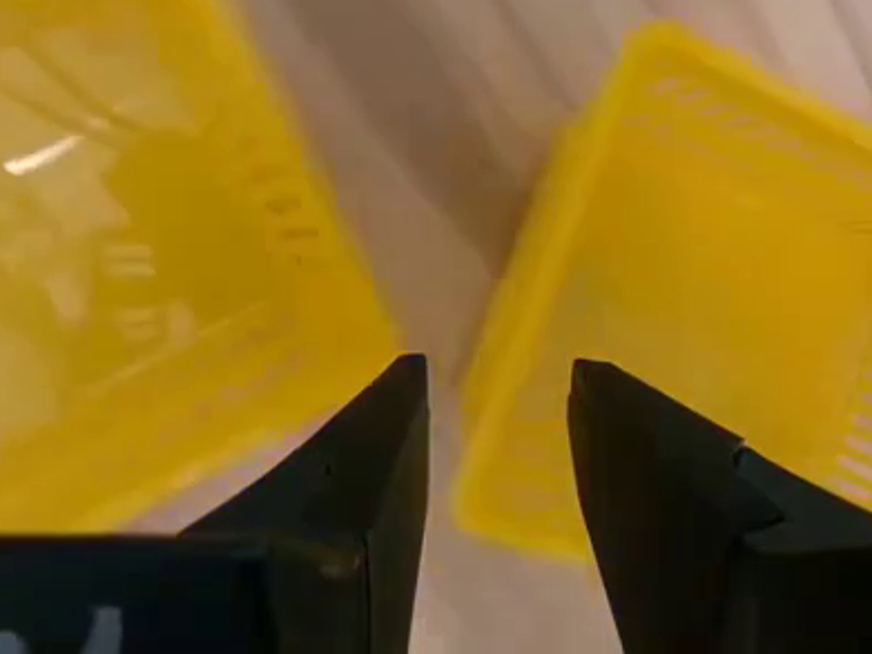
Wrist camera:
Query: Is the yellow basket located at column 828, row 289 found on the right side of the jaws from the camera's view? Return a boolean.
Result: True
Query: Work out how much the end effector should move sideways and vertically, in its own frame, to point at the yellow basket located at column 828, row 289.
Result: 4.5in to the right / 1.4in down.
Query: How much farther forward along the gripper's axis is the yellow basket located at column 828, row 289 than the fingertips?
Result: 4.6in.
